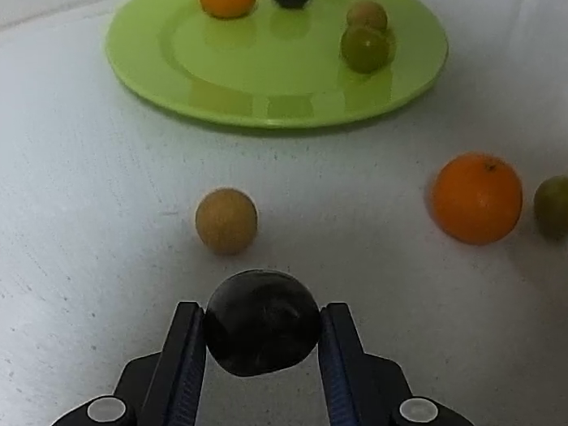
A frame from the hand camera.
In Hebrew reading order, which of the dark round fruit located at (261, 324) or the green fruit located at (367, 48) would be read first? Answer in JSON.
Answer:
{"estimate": "the green fruit"}
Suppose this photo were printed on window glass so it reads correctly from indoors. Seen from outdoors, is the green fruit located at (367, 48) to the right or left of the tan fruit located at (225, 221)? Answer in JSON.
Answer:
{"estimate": "left"}
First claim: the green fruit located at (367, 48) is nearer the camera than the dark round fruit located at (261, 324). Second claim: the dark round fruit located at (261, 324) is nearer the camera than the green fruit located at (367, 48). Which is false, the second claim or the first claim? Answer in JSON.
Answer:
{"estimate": "the first claim"}
